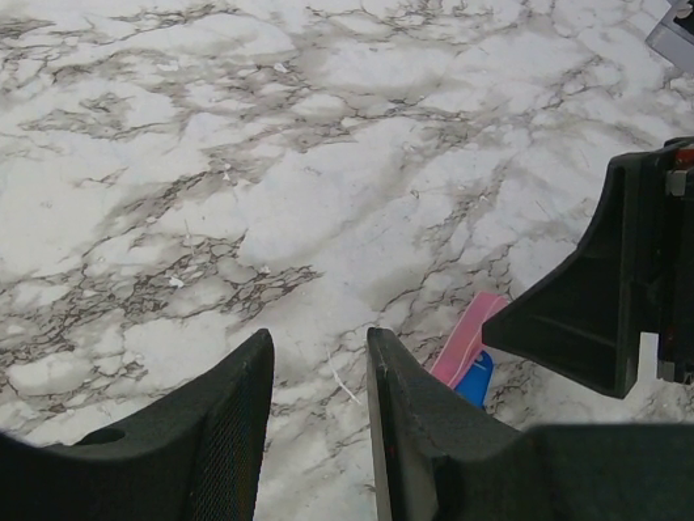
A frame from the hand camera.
Advance the TCP 100mm along its approach direction: would it remain short of the blue tag? Reply YES or NO.
Answer: NO.
What forward distance along the gripper's pointing direction separates the fingertips from the pink strip (millimeters)? Just the number.
Answer: 89
Left or right of the gripper: the pink strip?
Answer: right
Relative to the hand, does the blue tag fall on the left or right?
Answer: right
